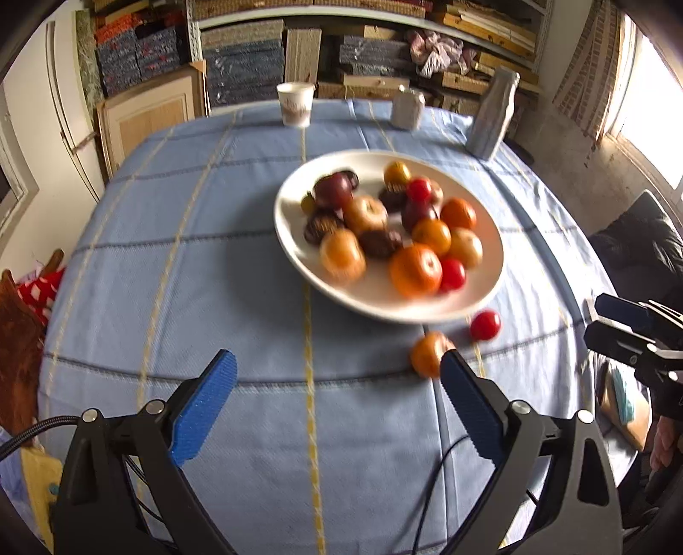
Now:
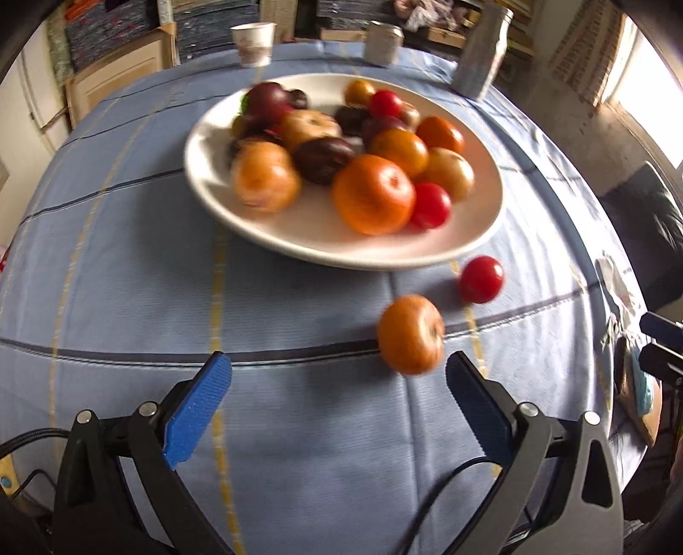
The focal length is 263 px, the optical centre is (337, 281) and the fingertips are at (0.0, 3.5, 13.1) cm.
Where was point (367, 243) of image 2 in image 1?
[411, 303]
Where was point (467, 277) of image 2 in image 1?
[475, 324]
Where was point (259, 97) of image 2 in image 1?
[330, 187]
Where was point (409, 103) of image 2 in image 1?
[435, 182]
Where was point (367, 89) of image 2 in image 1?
[404, 173]
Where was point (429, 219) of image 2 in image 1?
[451, 286]
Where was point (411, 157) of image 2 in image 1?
[440, 241]
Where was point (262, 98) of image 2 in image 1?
[333, 188]
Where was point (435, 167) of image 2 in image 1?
[455, 247]
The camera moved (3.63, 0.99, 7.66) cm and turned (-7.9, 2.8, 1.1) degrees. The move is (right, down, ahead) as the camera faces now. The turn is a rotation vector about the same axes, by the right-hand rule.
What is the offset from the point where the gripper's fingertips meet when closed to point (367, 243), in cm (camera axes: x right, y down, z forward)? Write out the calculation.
Same point in image 1: (411, 303)
Lens distortion: too large to triangulate
Depth ~ 15.8 cm
Right of the camera = (x - centre x) * depth / focal length = (367 - 337) * 15.8 / 263 = 1.8 cm
Down from the camera = (y - centre y) * depth / focal length = (243 - 281) * 15.8 / 263 = -2.3 cm
From the fingertips = (right, down, depth) - fingertips = (1.8, -2.3, 15.8) - (0.0, 3.5, 13.1) = (1.8, -5.8, 2.7) cm
If I closed now, would that point be between the fingertips? no
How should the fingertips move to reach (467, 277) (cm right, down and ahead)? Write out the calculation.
Same point in image 1: (475, 324)
Lens distortion: too large to triangulate
Depth ~ 15.0 cm
Right of the camera ~ 8.1 cm
Down from the camera ~ -0.3 cm
From the fingertips = (right, down, depth) - fingertips = (8.1, -0.3, 15.0) - (0.0, 3.5, 13.1) = (8.1, -3.8, 1.9) cm
If I closed now, would that point be between the fingertips? no
